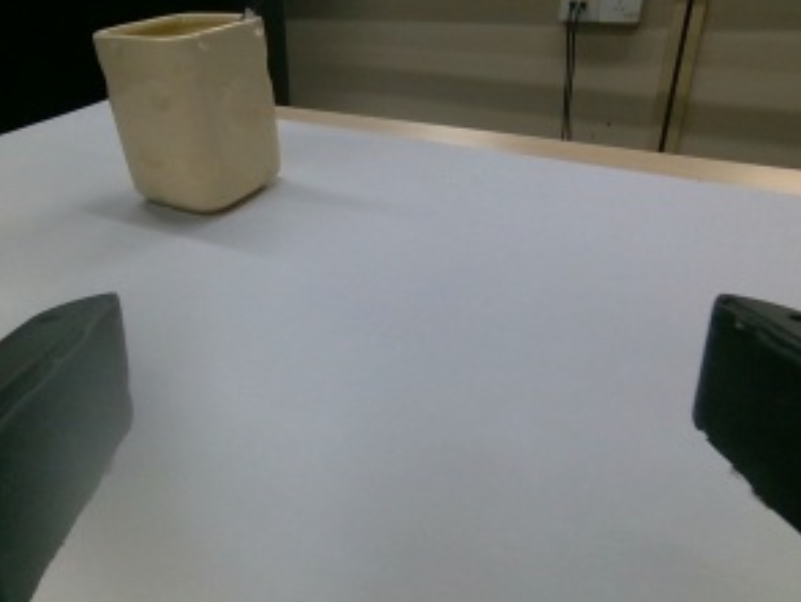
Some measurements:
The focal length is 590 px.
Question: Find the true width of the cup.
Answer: The cup measures 9.7 cm across.

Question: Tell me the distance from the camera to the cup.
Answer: The depth of the cup is 32.3 cm.

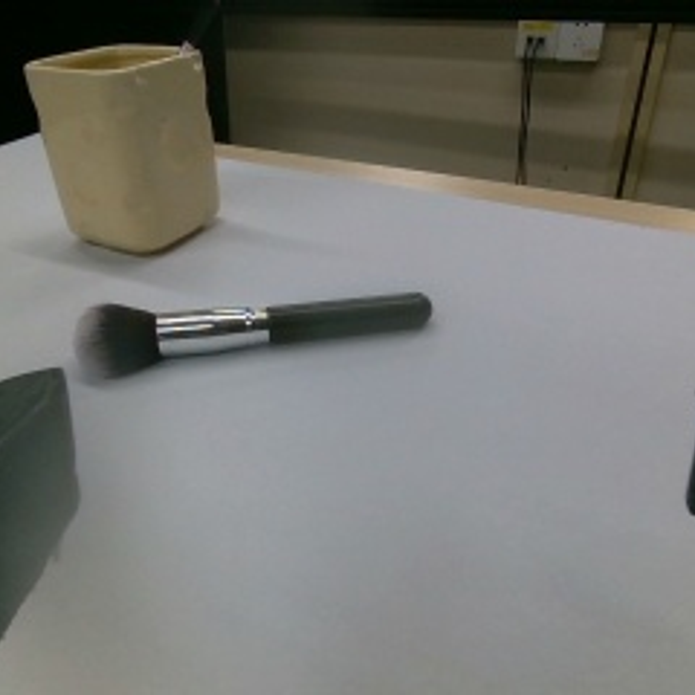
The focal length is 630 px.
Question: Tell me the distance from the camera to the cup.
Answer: The depth of the cup is 33.3 cm.

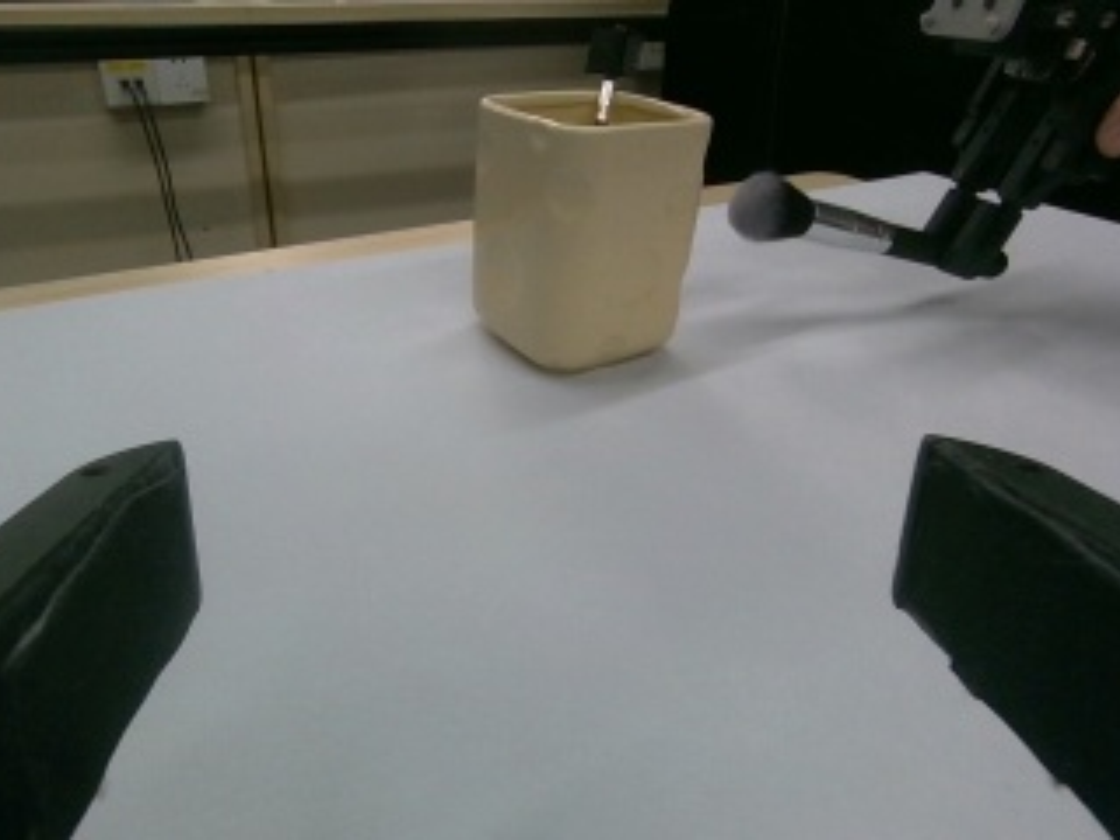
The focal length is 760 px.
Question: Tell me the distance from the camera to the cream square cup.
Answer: The depth of the cream square cup is 29.6 cm.

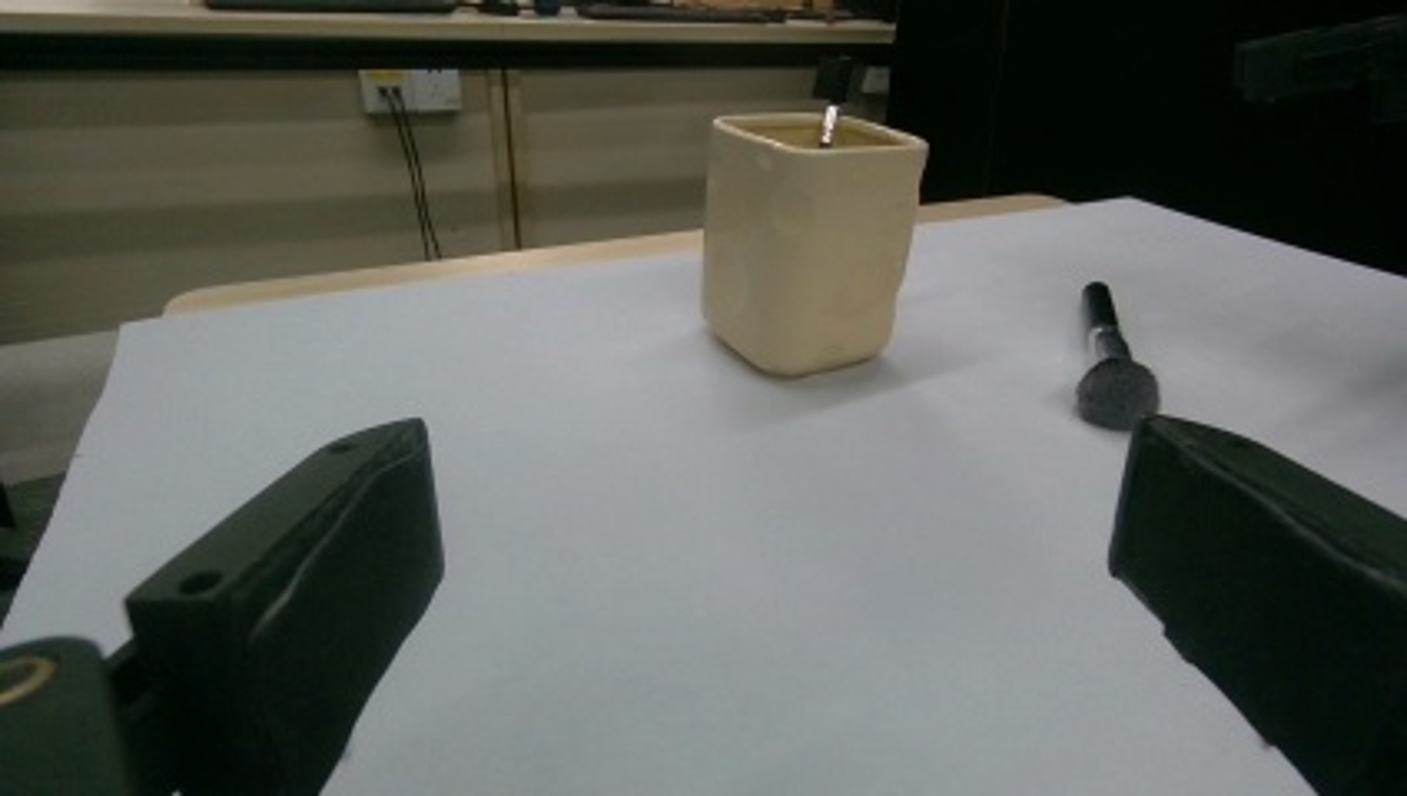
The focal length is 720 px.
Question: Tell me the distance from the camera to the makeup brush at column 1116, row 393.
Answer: The depth of the makeup brush at column 1116, row 393 is 32.1 cm.

